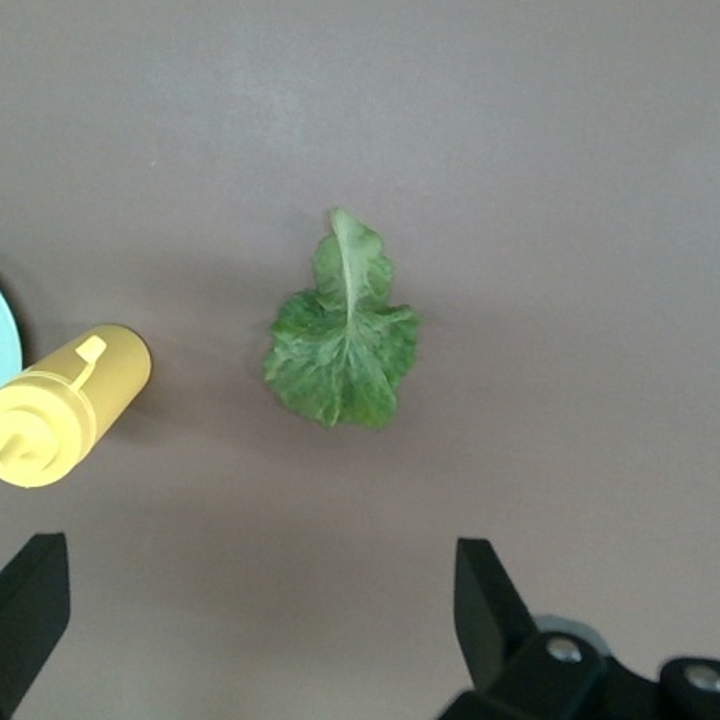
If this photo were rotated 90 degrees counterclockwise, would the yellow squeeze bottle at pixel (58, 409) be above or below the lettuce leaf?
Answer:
below
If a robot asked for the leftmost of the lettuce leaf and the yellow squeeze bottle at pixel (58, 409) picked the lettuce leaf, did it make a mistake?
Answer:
yes
